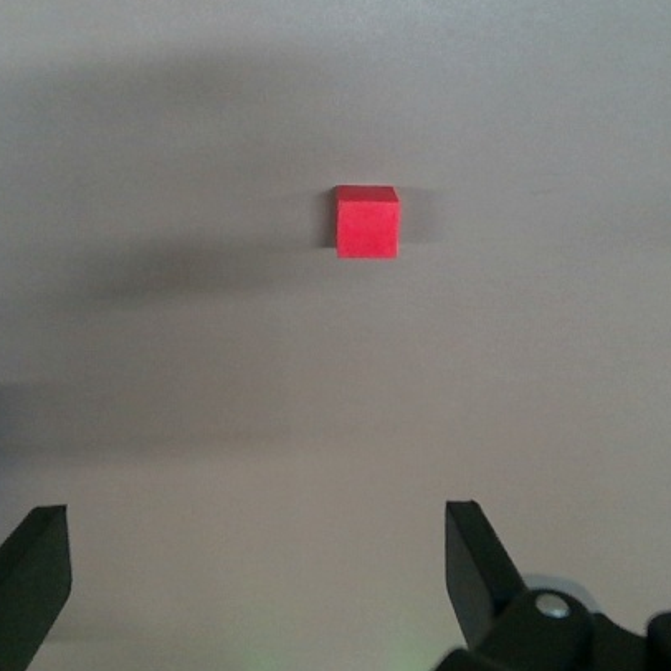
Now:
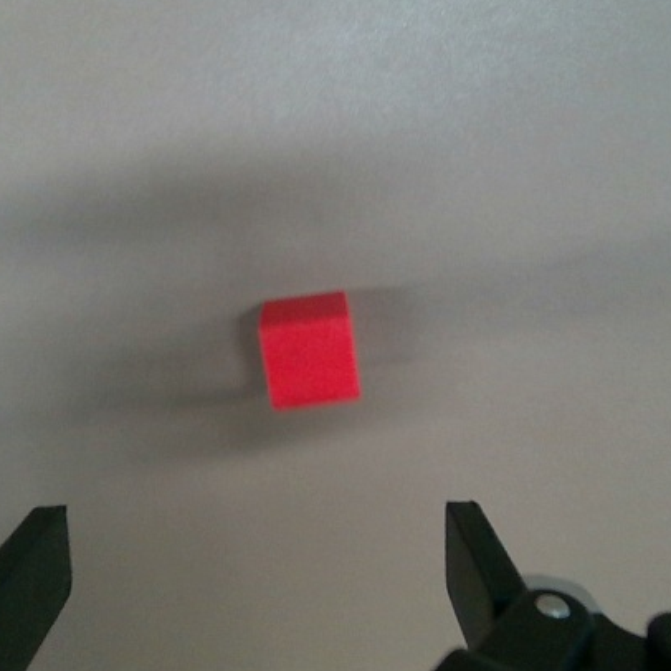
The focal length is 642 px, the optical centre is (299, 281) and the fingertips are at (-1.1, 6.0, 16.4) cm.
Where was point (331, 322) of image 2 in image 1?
[385, 206]
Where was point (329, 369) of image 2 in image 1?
[379, 236]
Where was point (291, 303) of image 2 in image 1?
[355, 189]
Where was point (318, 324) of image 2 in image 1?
[375, 206]
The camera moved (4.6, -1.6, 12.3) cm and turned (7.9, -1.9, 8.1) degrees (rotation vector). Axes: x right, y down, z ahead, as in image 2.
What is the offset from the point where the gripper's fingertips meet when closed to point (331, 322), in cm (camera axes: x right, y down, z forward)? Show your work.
Same point in image 1: (385, 206)
Lens distortion: small
Without the rotation = (385, 206) rotated by (-7.9, 1.9, -8.1) degrees = (401, 282)
Disparity in x = 401 − 331 = 70 px
Pixels from centre = 401 − 299 = 102 px
Depth = (focal length × move right − pixels from centre × move ahead) ÷ disparity = (642 × 4.6 − 102 × 12.3) ÷ 70 = (2953.2 − 1254.6) ÷ 70 = 1698.6 ÷ 70 = 24.3 cm
Right of the camera = (x − centre x) × depth ÷ focal length = (331 − 299) × 24.3 ÷ 642 = 1.2 cm
Down from the camera = (y − centre y) × depth ÷ focal length = (322 − 281) × 24.3 ÷ 642 = 1.6 cm
Offset = (right, down, depth) − fingertips = (1.2, 1.6, 24.3) − (-1.1, 6.0, 16.4) = (2.3, -4.4, 7.9) cm
Between the fingers? no
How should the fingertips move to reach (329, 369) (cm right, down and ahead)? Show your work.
Same point in image 1: (379, 236)
Lens distortion: small
Without the rotation = (379, 236) rotated by (-7.9, 1.9, -8.1) degrees = (400, 312)
Disparity in x = 400 − 329 = 71 px
Pixels from centre = 400 − 299 = 101 px
Depth = (focal length × move right − pixels from centre × move ahead) ÷ disparity = (642 × 4.6 − 101 × 12.3) ÷ 71 = (2953.2 − 1242.3) ÷ 71 = 1710.9 ÷ 71 = 24.1 cm
Right of the camera = (x − centre x) × depth ÷ focal length = (329 − 299) × 24.1 ÷ 642 = 1.1 cm
Down from the camera = (y − centre y) × depth ÷ focal length = (369 − 281) × 24.1 ÷ 642 = 3.3 cm
Offset = (right, down, depth) − fingertips = (1.1, 3.3, 24.1) − (-1.1, 6.0, 16.4) = (2.2, -2.7, 7.7) cm
Between the fingers? no
